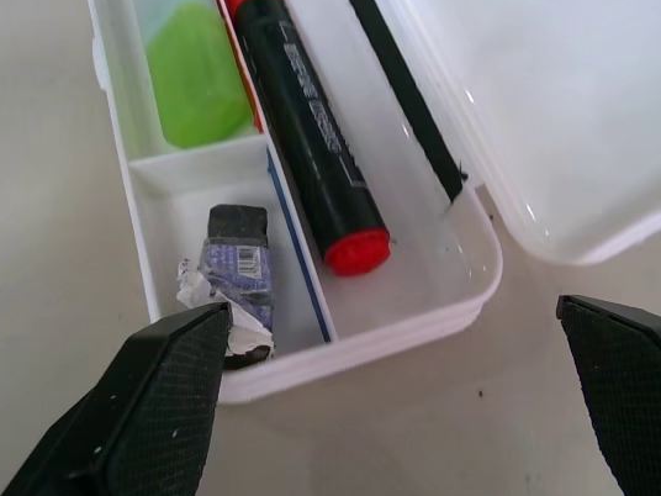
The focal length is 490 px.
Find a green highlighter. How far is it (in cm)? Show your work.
Location: (196, 80)
Edges: (148, 65), (230, 46)
Size in the image = sqrt((230 - 148)^2 + (65 - 46)^2) = 84 px
True size ≈ 2.4 cm
Distance = focal length * true size / size in the image = 490 * 2.4 / 84 = 14.0 cm
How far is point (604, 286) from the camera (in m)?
0.137
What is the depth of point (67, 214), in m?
0.143
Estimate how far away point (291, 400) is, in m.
0.122
